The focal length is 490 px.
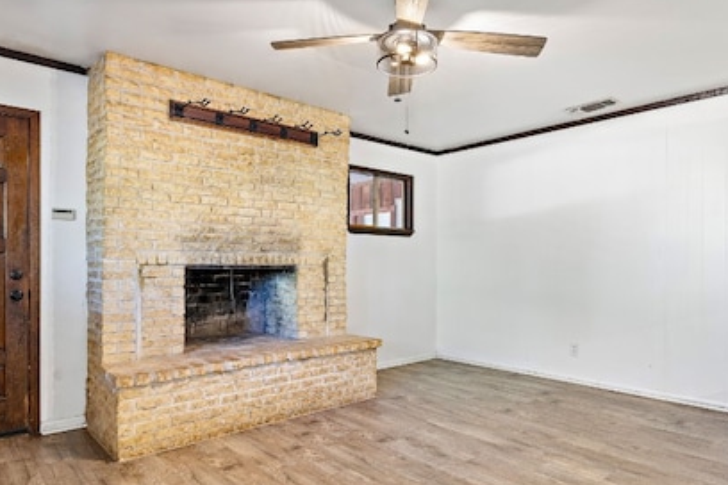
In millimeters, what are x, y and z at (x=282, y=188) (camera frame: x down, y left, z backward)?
(-466, 712, -4311)

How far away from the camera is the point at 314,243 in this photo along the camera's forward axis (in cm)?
453

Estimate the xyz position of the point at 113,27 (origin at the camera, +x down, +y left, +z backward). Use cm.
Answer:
(-130, 153, -305)

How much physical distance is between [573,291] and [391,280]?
1976 millimetres

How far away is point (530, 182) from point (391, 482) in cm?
378

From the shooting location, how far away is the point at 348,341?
4.28 metres

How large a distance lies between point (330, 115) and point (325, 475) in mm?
3224

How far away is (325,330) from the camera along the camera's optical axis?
454 centimetres

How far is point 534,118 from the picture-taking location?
4922 mm

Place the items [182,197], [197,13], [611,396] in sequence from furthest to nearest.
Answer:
[611,396] → [182,197] → [197,13]

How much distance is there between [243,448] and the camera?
10.4 feet

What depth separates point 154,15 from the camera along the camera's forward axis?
115 inches

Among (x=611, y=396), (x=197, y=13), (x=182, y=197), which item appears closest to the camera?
(x=197, y=13)

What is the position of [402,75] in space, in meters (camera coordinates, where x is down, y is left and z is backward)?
(-0.91, -0.21, -2.73)

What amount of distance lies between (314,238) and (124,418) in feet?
7.19

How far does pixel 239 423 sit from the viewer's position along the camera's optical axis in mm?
3493

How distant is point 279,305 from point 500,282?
259 centimetres

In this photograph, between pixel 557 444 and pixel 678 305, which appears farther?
pixel 678 305

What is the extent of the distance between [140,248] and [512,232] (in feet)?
12.7

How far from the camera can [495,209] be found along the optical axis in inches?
224

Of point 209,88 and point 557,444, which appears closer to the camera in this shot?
point 557,444

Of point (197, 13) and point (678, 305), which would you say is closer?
point (197, 13)

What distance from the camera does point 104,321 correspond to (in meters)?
3.28
